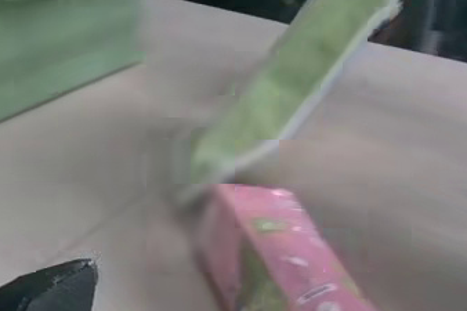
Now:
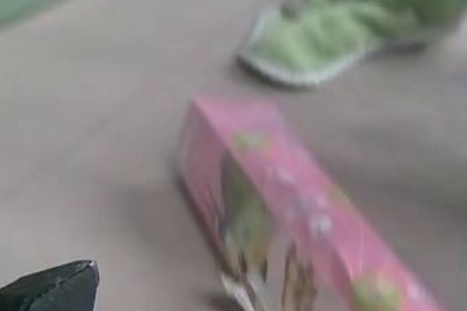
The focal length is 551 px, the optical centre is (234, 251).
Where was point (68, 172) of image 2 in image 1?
[97, 245]
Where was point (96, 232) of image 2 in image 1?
[120, 304]
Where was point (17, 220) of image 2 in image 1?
hidden
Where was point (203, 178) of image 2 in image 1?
[222, 258]
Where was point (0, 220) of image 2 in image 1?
hidden
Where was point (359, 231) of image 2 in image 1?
out of view
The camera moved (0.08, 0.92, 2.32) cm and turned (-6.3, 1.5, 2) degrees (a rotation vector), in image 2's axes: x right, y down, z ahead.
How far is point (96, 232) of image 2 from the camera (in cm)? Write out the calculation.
Match in image 1: (120, 304)
Lens distortion: small
With the camera's turn undone = (120, 304) rotated by (6.3, -1.5, -2) degrees = (106, 248)
Disparity in y = 248 - 232 = 16 px
Pixels from centre = 248 - 251 = -3 px
Depth = (focal length * move down - pixels from centre * move ahead) / disparity = (551 * 0.92 - (-3) * 2.32) / 16 = (506.92 - (-6.96)) / 16 = 513.88 / 16 = 32.1 cm
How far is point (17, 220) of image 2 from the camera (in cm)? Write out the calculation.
Match in image 1: hidden, so can't triangulate
Depth by eye ≈ 32.0 cm
